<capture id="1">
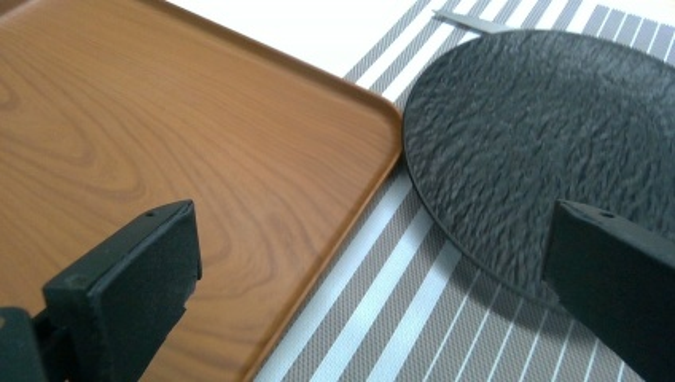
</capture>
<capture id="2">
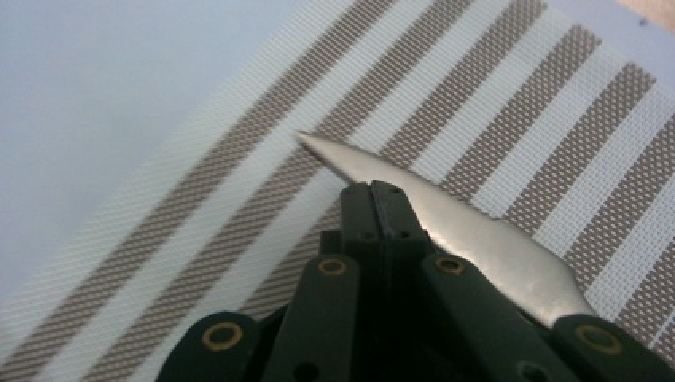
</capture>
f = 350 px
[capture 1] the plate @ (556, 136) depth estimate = 23cm.
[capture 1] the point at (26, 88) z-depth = 26cm.
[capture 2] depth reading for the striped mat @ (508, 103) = 13cm.
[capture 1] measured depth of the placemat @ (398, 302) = 19cm.
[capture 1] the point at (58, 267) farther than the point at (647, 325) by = 13cm.
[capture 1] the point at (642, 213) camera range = 20cm.
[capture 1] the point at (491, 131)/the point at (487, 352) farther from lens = The point at (491, 131).
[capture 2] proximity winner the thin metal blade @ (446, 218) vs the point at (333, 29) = The thin metal blade @ (446, 218).
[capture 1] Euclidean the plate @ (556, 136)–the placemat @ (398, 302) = 15cm.
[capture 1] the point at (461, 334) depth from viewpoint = 18cm.
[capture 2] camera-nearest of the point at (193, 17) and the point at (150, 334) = The point at (150, 334).
